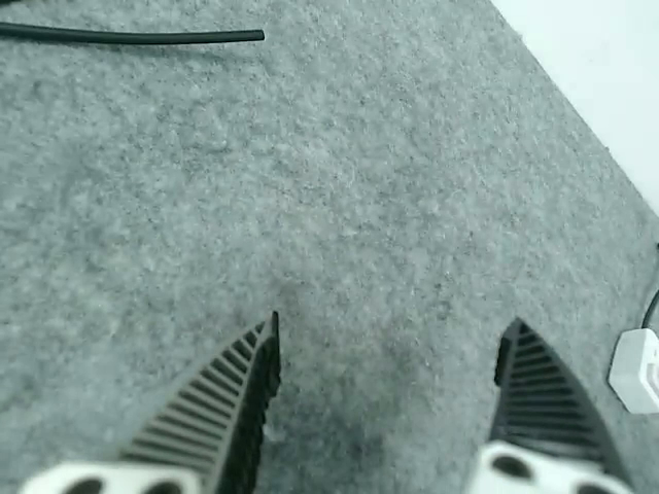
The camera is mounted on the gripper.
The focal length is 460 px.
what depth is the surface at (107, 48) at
From the viewpoint of this photo, the surface at (107, 48) is 146 millimetres away.
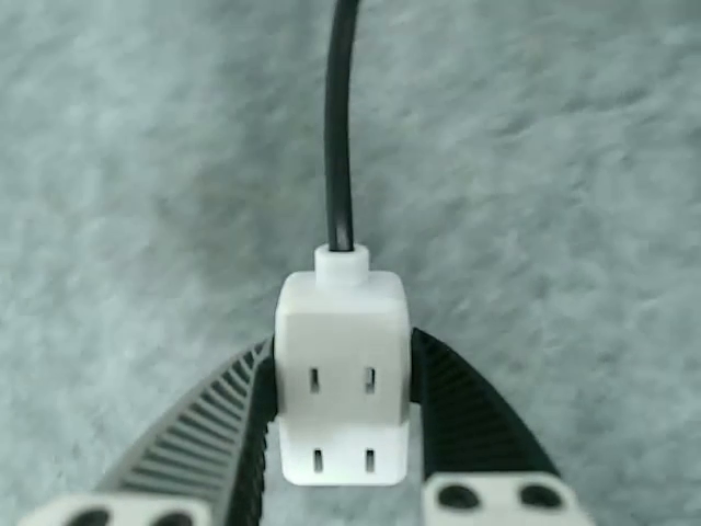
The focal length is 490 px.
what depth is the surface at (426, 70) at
From the viewpoint of this photo, the surface at (426, 70) is 127 millimetres away.
